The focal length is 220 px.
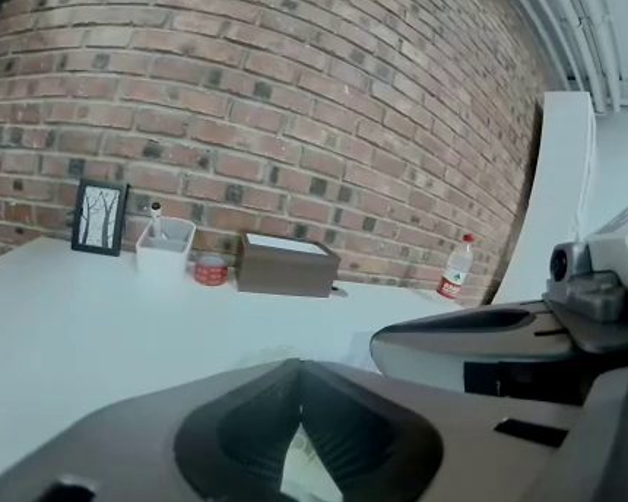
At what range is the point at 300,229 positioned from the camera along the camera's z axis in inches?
21.17

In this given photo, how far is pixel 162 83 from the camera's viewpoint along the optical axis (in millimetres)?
320

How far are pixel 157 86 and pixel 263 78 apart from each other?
0.727 feet

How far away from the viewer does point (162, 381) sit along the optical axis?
172 mm

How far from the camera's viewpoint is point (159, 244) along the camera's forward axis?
14.41 inches

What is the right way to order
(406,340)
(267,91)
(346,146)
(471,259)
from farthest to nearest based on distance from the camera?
(471,259) → (346,146) → (267,91) → (406,340)

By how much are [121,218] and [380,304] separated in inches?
24.01

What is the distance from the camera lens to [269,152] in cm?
45.1

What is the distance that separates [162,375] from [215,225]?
1.120ft

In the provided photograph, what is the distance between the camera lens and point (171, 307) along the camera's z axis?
0.938 ft

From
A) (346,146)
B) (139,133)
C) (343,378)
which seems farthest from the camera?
(346,146)

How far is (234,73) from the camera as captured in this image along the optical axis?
0.37 meters

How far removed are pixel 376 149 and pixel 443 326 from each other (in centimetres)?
53.6

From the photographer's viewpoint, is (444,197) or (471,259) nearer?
(471,259)

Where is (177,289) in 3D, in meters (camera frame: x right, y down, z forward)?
(-0.231, 0.066, 0.332)

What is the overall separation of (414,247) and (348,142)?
1.331 ft

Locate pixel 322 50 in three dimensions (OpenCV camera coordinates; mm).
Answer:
(26, -466, 409)

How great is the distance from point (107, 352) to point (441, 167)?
0.89 meters

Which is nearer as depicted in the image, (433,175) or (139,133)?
(139,133)

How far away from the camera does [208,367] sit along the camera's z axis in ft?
0.70

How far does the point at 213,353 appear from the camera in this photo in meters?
0.24

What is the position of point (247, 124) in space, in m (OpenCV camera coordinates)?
(-0.137, -0.267, 0.414)

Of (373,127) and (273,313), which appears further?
(373,127)
